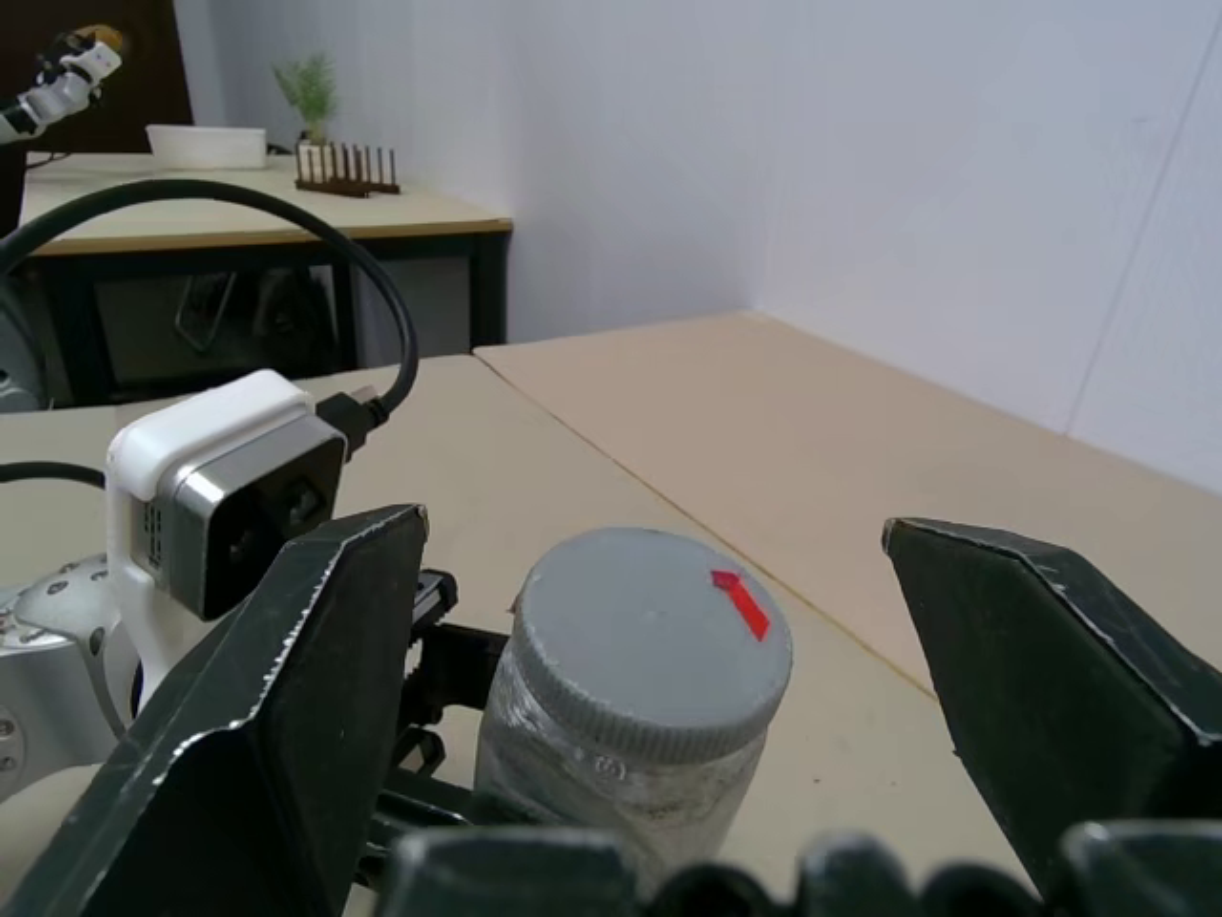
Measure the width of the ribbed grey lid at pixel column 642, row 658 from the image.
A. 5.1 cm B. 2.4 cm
A
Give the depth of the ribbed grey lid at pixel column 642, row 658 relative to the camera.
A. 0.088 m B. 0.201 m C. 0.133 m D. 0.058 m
C
